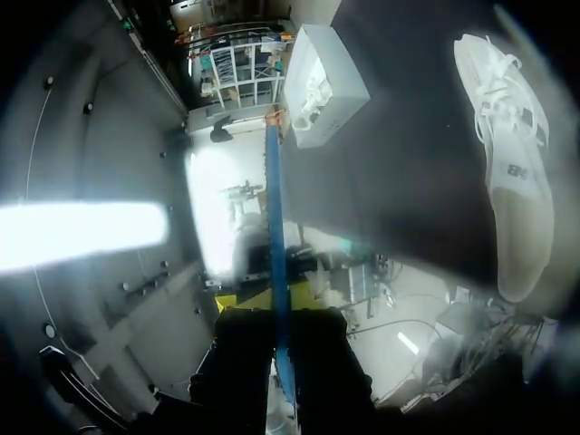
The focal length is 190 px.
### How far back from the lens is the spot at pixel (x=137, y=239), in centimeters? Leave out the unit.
260.2

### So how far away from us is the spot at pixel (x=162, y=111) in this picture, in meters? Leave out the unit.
3.236

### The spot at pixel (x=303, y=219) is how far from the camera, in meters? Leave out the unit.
1.366

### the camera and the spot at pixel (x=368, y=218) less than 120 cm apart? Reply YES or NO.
YES

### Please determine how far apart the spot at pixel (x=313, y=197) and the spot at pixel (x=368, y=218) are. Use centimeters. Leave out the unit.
51.1

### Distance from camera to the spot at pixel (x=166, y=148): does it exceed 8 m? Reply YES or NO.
NO

